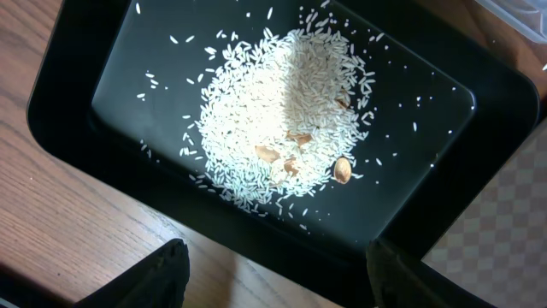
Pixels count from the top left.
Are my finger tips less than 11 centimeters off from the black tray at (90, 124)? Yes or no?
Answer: no
